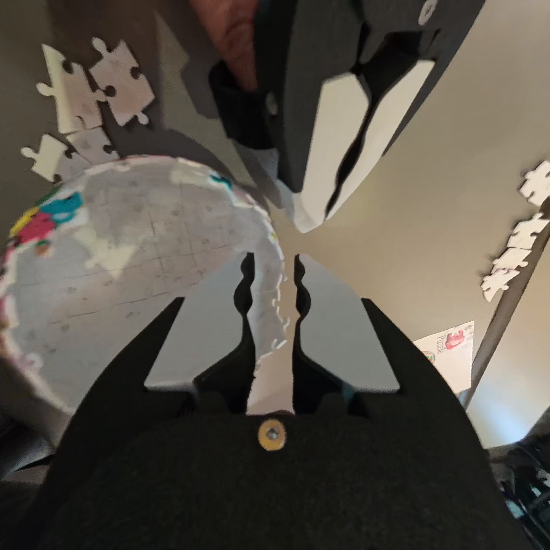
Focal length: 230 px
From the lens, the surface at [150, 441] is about 48 millimeters away.
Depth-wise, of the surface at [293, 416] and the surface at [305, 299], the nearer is the surface at [293, 416].
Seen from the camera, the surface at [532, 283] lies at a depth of 248 millimeters.
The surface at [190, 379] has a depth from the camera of 63 millimeters.
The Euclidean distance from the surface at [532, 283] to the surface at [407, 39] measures 299 millimeters.
